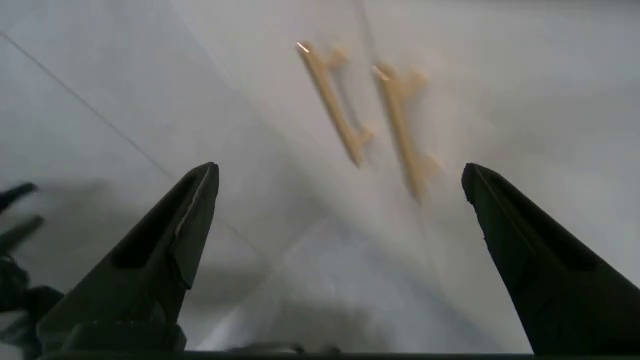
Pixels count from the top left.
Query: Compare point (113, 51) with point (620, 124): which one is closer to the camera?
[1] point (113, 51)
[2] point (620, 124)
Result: 2
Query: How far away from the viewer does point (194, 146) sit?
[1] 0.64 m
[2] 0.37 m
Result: 1
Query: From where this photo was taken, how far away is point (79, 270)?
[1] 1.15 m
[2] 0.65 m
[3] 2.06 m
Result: 2
